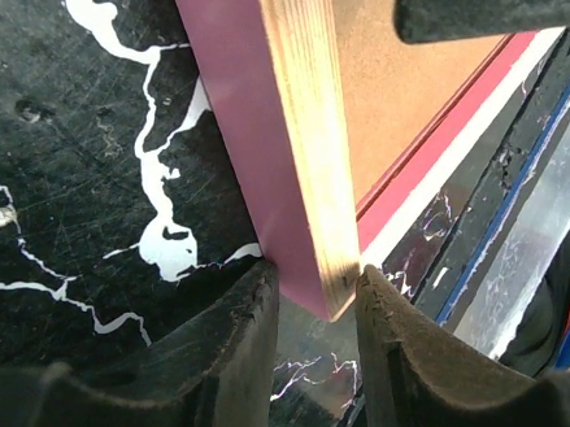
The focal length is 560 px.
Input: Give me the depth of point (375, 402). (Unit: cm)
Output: The z-distance from the camera to point (375, 402) is 9.8 cm.
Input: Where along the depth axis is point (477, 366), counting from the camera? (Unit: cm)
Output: The depth of point (477, 366) is 7.9 cm.
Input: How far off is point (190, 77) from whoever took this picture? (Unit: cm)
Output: The camera is separated from point (190, 77) by 10.1 cm.
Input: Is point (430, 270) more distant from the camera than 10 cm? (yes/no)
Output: yes
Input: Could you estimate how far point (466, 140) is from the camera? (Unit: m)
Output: Looking through the camera, point (466, 140) is about 0.182 m away.
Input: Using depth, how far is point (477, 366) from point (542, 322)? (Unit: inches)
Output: Measured point to point, point (477, 366) and point (542, 322) are 39.7 in apart.
